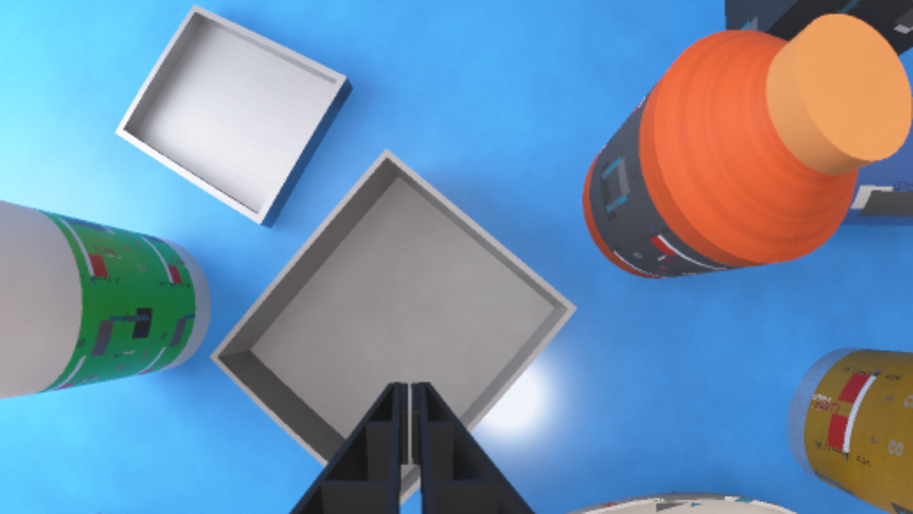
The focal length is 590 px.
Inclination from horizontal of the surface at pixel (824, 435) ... 90°
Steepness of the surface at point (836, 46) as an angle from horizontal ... 0°
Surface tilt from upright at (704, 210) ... 33°
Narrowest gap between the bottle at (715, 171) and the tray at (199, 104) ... 0.103 m
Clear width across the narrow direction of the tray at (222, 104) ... 0.062 m
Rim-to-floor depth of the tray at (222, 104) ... 0.010 m
